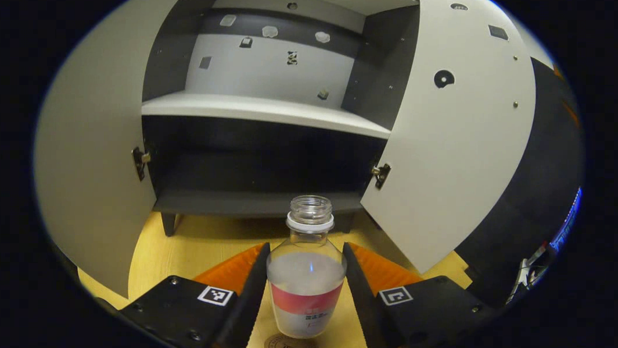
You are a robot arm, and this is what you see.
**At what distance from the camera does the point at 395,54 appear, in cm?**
32.0 cm

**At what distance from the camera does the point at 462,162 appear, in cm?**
21.0 cm

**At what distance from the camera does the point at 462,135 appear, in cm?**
20.7 cm

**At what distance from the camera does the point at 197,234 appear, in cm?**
35.9 cm

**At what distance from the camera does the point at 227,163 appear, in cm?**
43.7 cm

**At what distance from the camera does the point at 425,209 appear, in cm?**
26.8 cm

